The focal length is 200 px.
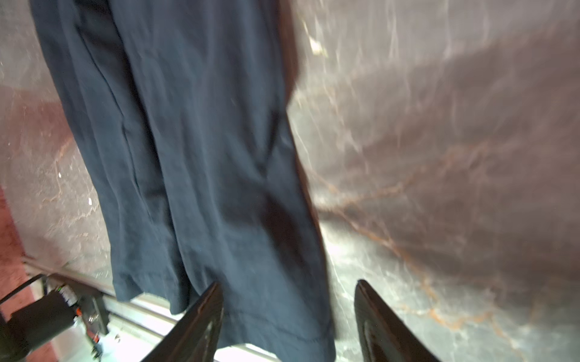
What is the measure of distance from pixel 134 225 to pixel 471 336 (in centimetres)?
26.3

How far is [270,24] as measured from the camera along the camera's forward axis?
0.343 feet

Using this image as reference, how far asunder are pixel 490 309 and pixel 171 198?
0.671 ft

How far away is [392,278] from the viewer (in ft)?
0.38

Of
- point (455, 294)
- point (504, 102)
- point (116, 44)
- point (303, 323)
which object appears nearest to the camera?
point (504, 102)

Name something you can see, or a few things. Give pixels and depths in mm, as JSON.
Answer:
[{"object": "cloth", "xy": [188, 156], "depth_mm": 148}]

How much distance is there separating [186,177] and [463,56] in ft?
0.56

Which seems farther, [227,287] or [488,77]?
[227,287]

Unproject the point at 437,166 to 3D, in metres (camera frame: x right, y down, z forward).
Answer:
(0.071, -0.005, 0.095)

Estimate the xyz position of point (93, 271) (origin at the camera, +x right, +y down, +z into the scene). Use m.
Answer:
(-0.300, 0.137, 0.317)

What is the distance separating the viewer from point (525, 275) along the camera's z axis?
8.9cm

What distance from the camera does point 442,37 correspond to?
0.09 metres

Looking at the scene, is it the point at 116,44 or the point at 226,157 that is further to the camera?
the point at 116,44

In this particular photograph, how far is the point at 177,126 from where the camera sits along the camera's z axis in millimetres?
146

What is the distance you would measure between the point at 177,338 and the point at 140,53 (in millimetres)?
173

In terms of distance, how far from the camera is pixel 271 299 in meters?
0.14

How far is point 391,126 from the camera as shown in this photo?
0.10 m

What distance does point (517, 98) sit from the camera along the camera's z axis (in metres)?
0.08
